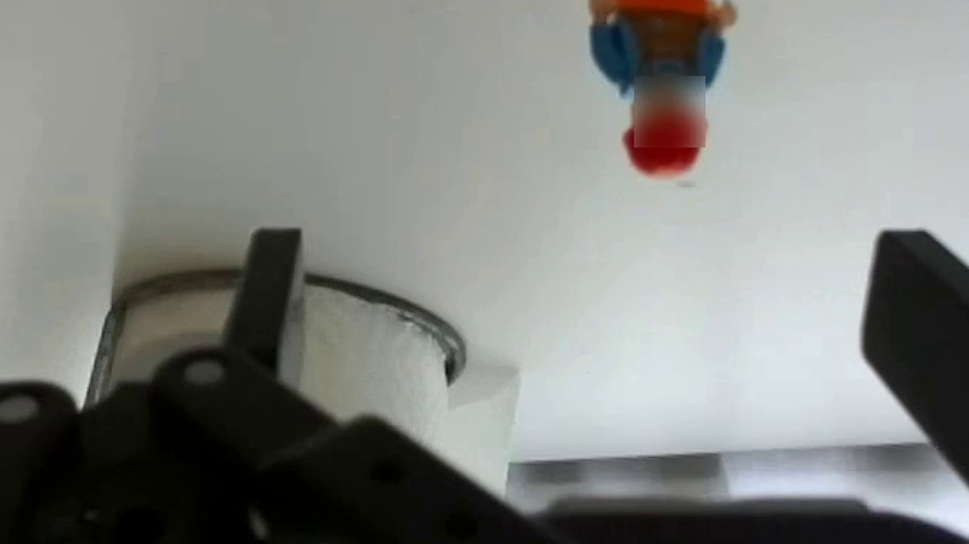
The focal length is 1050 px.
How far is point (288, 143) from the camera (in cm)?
26.9
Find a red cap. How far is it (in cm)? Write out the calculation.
Location: (663, 141)
Opposite edges: (630, 160), (704, 129)
Size in pixels = √((704 - 630)² + (160 - 129)²) = 80 px
Actual size ≈ 1.3 cm
Distance from the camera = focal length × actual size / size in pixels = 1050 × 1.3 / 80 = 17.1 cm
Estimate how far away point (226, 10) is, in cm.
22.1
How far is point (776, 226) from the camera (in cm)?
29.0
